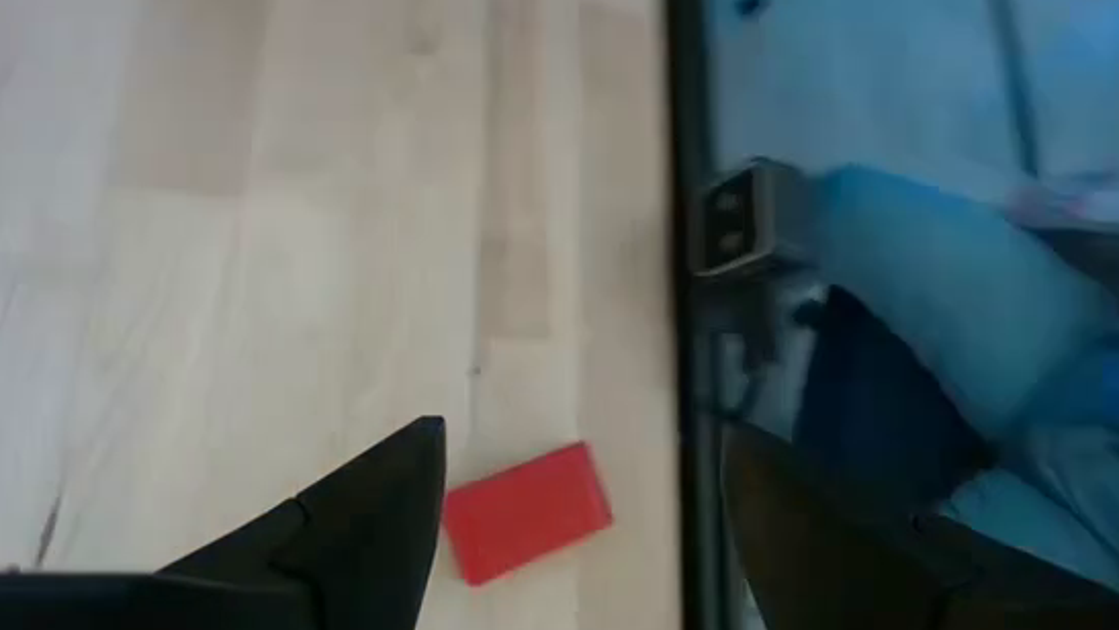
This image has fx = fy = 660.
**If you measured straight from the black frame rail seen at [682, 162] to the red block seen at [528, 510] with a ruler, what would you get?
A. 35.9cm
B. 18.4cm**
B.

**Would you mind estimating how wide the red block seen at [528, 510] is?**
3.5cm

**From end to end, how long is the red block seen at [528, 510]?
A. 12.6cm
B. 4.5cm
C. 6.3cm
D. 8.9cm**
C.

